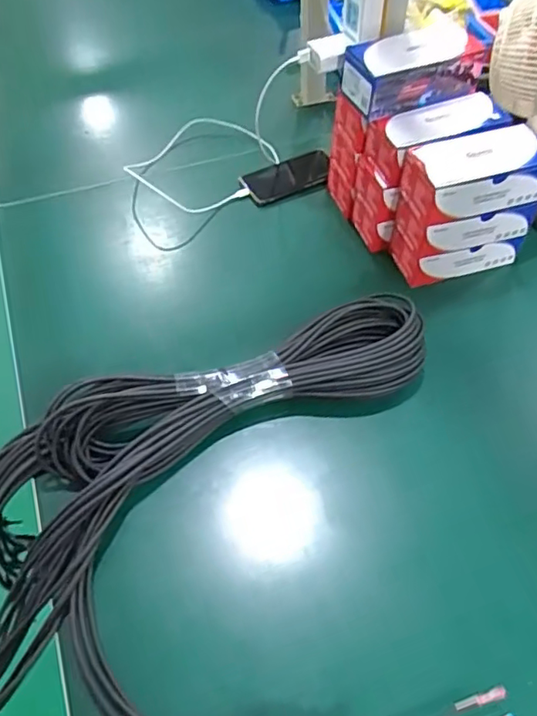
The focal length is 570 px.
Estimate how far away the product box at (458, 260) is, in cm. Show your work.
Opposite edges: (390, 253), (514, 261)
Physical size ≈ 18.0 cm
Apparent size = sqrt((514 - 390)^2 + (261 - 253)^2) = 124 px
Depth = focal length * physical size / apparent size = 570 * 18.0 / 124 = 82.7 cm
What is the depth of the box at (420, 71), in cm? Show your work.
Opposite edges: (340, 89), (483, 50)
Physical size ≈ 19.4 cm
Apparent size = sqrt((483 - 340)^2 + (89 - 50)^2) = 148 px
Depth = focal length * physical size / apparent size = 570 * 19.4 / 148 = 74.7 cm
